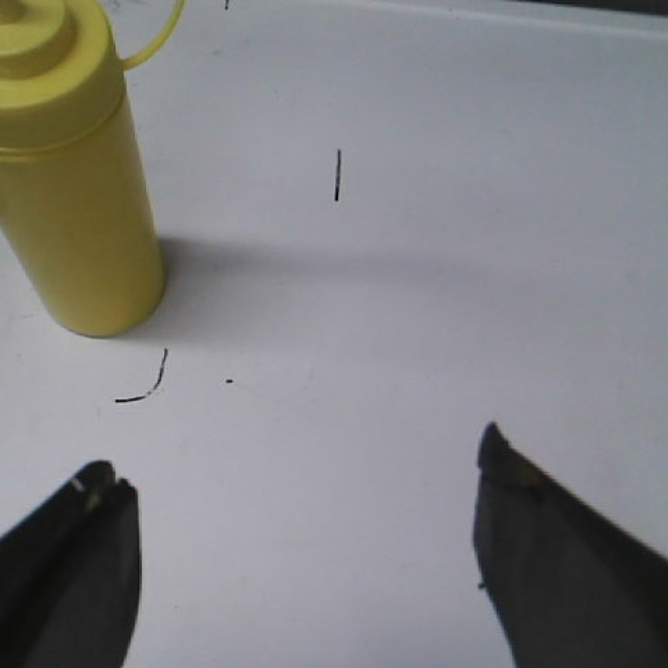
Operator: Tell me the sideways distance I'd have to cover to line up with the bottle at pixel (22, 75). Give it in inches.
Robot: 3.4 inches to the left.
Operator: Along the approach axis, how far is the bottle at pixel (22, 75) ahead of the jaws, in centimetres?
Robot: 12.5 centimetres.
